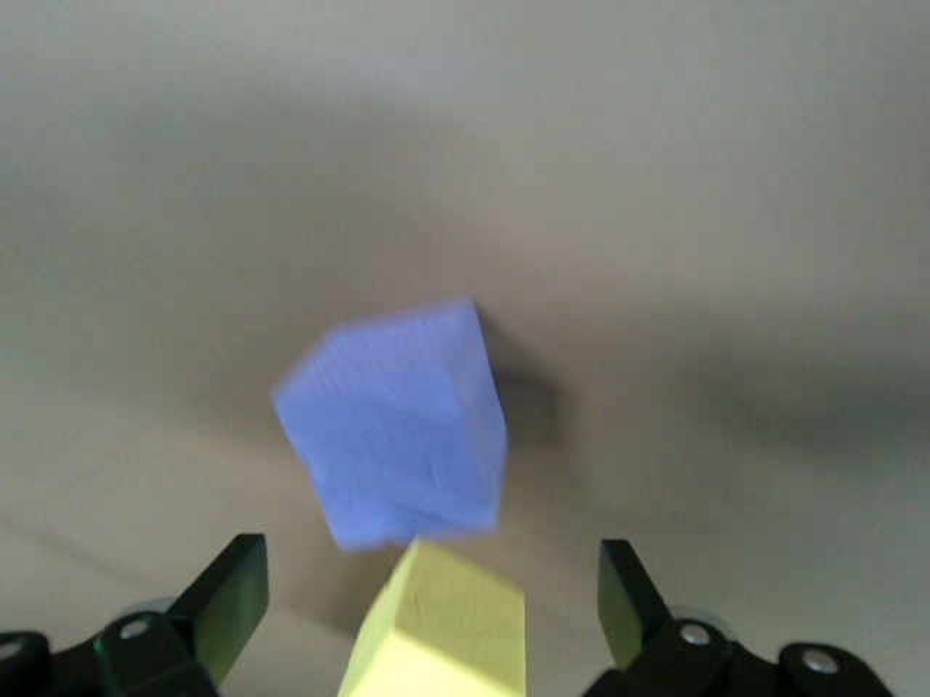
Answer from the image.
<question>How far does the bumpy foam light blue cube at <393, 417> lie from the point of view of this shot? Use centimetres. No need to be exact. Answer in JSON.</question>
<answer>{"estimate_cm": 17}</answer>
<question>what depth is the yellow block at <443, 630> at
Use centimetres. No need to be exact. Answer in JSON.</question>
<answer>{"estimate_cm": 22}</answer>
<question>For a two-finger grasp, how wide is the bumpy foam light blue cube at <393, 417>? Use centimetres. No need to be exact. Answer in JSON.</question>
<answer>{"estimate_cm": 7}</answer>
